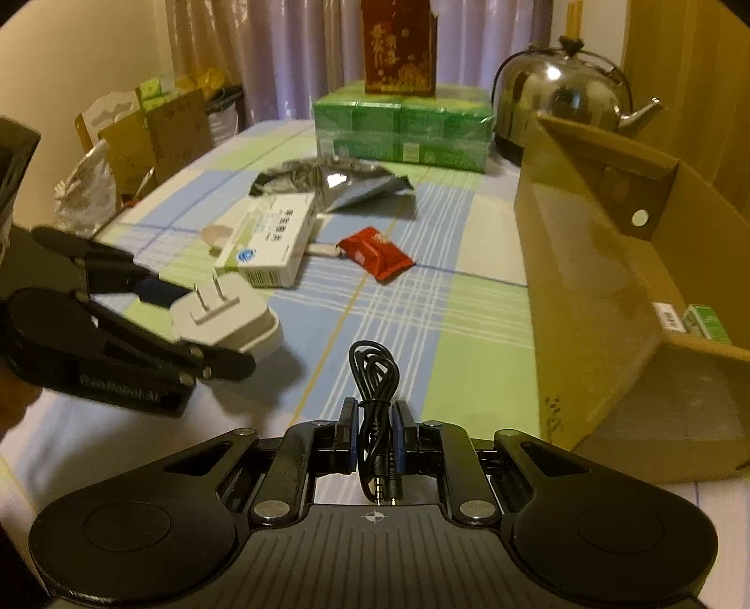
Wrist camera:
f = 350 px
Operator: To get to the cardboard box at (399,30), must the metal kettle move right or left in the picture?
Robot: left
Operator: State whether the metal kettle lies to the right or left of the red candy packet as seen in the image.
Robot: right
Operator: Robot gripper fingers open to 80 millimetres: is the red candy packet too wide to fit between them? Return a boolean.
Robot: false
